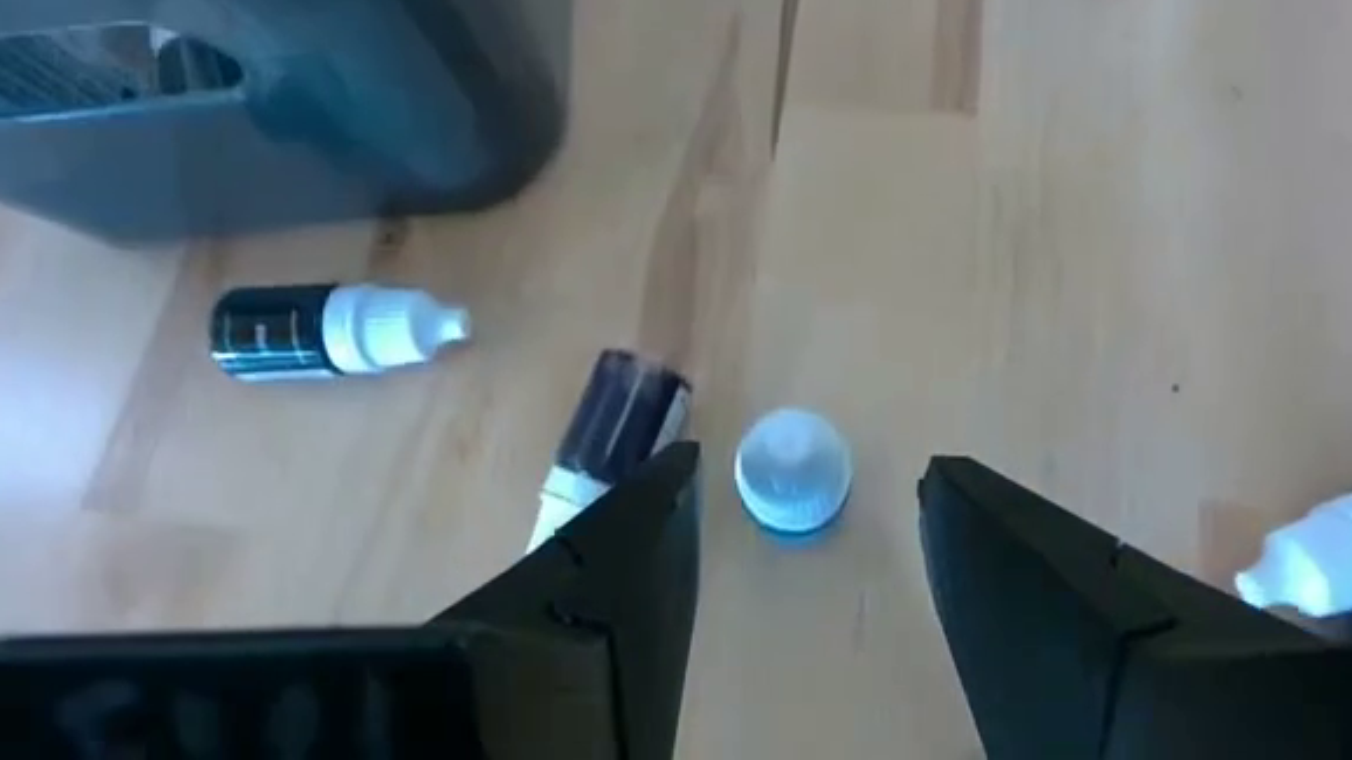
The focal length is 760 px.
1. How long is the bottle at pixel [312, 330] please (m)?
0.048m
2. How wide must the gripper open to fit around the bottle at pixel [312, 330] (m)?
0.017m
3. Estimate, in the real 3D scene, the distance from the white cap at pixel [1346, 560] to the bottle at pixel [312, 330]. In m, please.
0.173m
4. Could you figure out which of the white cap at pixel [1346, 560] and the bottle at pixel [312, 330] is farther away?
the bottle
